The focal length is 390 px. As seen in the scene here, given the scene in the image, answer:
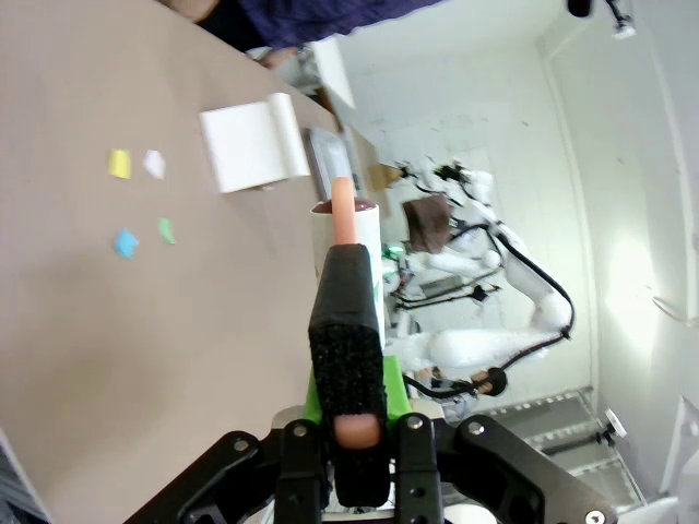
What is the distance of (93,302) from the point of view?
0.24 m

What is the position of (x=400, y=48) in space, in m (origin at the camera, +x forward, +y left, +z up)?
(3.681, -0.461, 2.496)

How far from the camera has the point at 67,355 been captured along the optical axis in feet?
0.68

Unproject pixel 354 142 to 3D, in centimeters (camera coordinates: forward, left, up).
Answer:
(237.9, 1.6, 88.5)

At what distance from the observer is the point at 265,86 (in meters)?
0.66

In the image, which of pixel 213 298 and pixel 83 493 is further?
pixel 213 298

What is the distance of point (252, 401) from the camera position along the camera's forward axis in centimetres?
43.1

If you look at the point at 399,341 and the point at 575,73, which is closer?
the point at 399,341

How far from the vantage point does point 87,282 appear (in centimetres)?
23.6

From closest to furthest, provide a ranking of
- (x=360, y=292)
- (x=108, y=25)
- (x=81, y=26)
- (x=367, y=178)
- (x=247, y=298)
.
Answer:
(x=360, y=292) → (x=81, y=26) → (x=108, y=25) → (x=247, y=298) → (x=367, y=178)

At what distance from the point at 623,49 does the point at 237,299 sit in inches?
115.79

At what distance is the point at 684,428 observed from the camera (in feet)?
6.67

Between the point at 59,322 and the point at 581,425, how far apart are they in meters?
4.56

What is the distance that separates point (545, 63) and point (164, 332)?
4.40 metres

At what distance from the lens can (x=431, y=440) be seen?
101mm

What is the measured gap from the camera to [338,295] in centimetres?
11.0

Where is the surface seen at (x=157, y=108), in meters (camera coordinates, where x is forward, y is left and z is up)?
(0.339, 0.202, 0.177)

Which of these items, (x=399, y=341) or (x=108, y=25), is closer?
(x=108, y=25)

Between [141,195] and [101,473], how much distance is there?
230 millimetres

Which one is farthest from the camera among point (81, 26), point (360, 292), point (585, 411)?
point (585, 411)

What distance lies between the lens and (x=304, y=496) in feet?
0.28

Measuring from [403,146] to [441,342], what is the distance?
11.309 ft

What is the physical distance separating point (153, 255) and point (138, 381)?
111 millimetres
